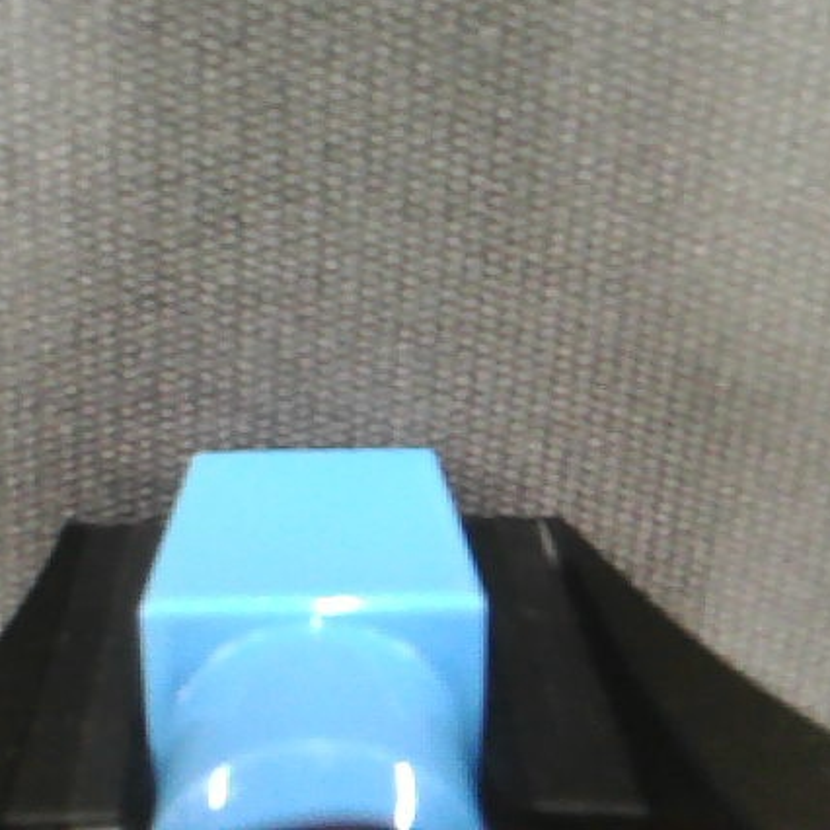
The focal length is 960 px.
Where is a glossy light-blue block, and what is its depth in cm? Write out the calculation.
Pixel: (316, 604)
Edges: (141, 640), (486, 640)
Apparent span = 486 - 141 = 345 px
Physical span ≈ 3.0 cm
Distance = focal length · physical span / apparent span = 960 · 3.0 / 345 = 8.3 cm
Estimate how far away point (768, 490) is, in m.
0.12
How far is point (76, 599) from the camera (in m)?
0.10
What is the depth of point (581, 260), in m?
0.11
